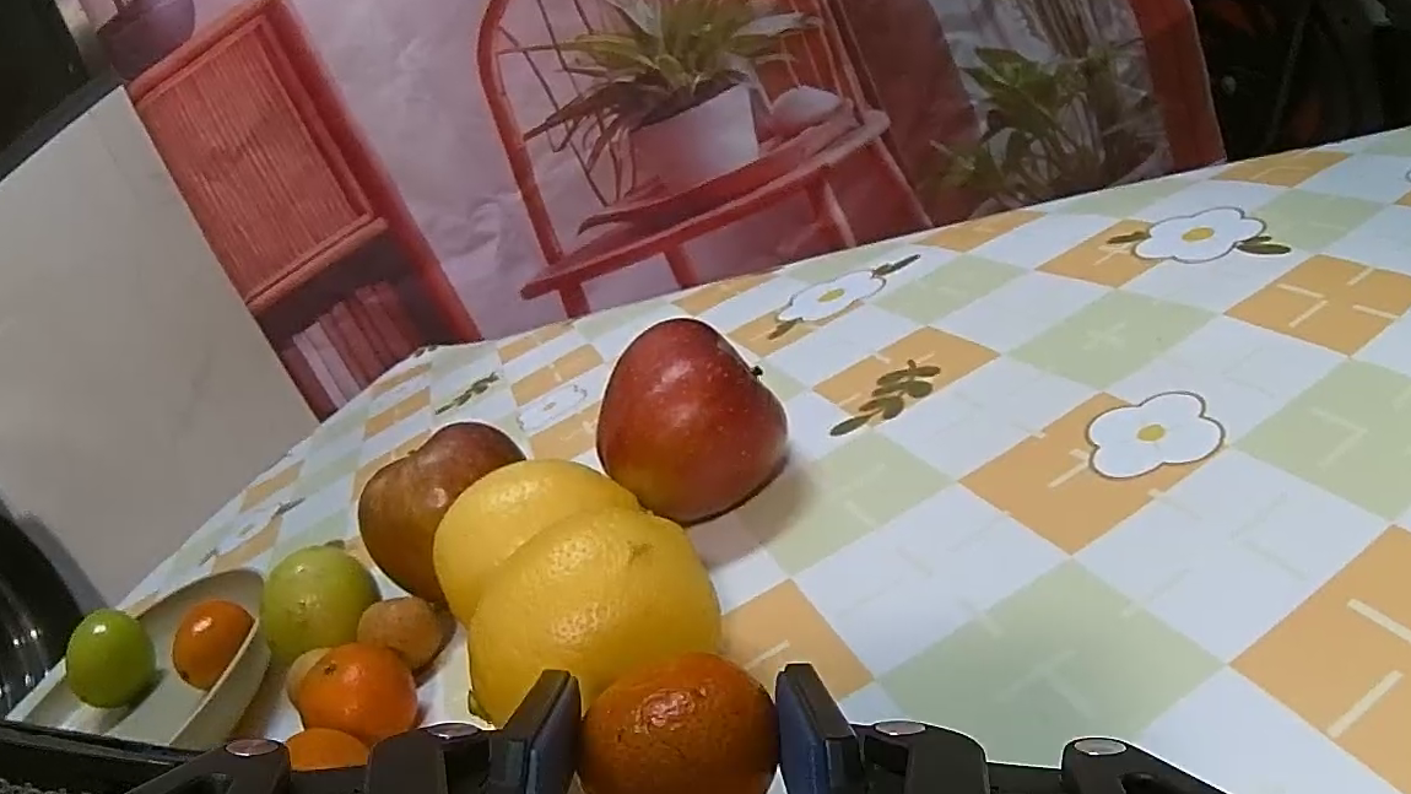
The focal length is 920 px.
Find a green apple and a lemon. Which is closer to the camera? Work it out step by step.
Green apple: at (108, 654), depth ≈ 37.0 cm
Lemon: at (511, 504), depth ≈ 25.9 cm
Depths: 25.9 < 37.0
Closer: lemon
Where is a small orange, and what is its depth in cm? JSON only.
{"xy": [361, 692], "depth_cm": 25.5}
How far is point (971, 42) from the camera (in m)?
0.976
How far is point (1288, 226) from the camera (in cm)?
28.5
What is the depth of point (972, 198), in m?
1.048
